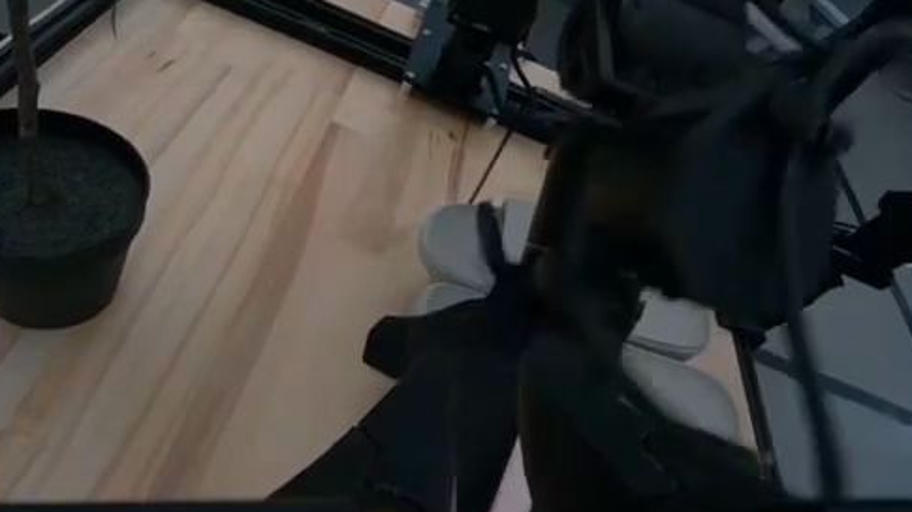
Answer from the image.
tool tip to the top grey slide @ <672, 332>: 43 centimetres
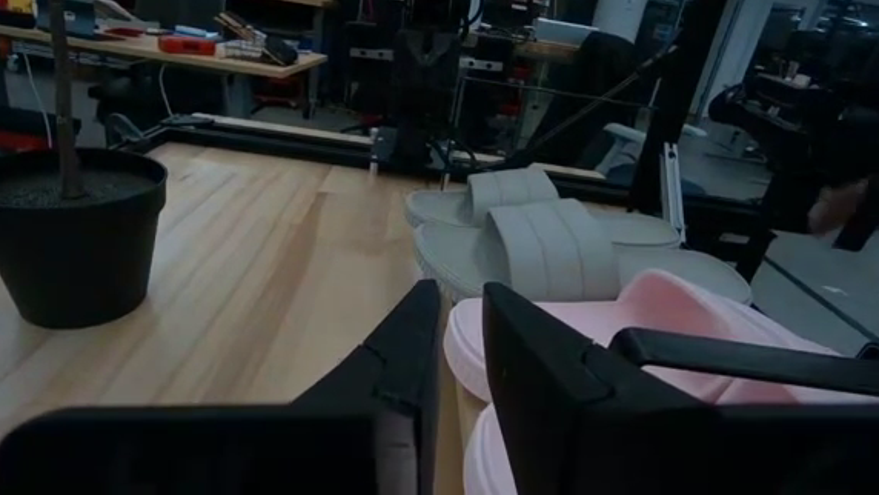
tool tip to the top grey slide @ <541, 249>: 25 centimetres
